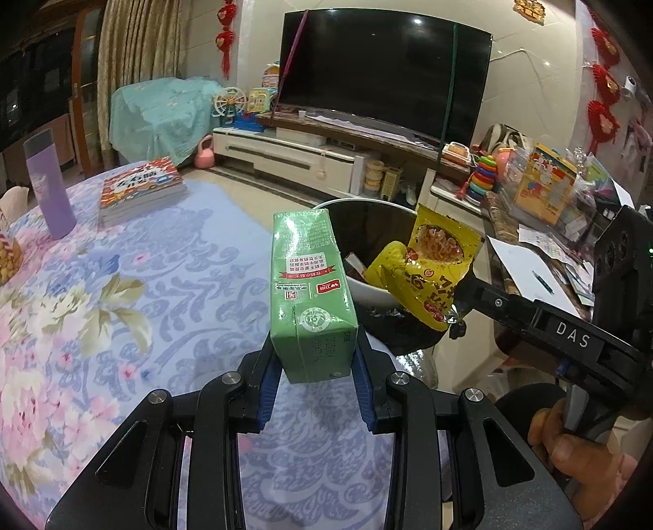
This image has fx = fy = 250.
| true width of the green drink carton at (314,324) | 1.2 in. |
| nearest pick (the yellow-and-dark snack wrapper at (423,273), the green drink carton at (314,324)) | The green drink carton. |
